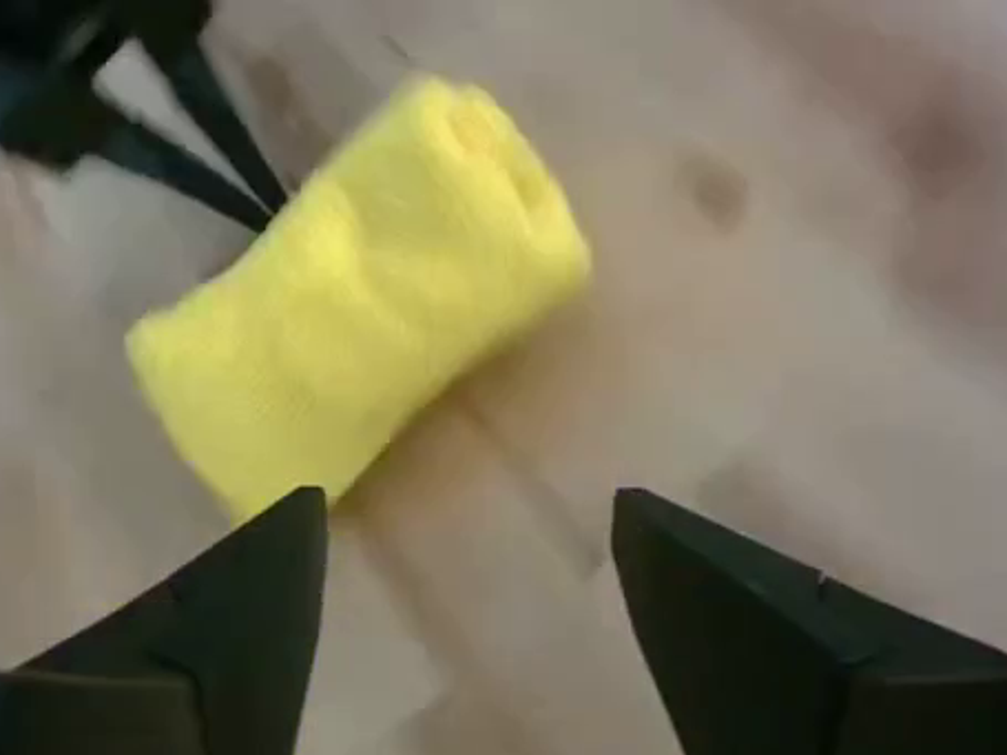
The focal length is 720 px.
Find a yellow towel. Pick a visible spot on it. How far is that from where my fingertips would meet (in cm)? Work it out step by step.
Where the fingertips would meet: pixel (492, 518), depth: about 10.9 cm
Yellow towel: pixel (421, 251), depth: about 16.2 cm
Ahead = object depth - fingertip depth = 16.2 - 10.9 = 5.3 cm
Right of the fingertips: about -1.1 cm
Down from the fingertips: about -5.1 cm
Total distance = sqrt(ahead^2 + right^2 + down^2) = sqrt(5.3^2 + (-1.1)^2 + (-5.1)^2) = 7.4 cm
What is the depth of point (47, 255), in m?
0.28
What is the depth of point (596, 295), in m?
0.18
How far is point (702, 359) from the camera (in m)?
0.17
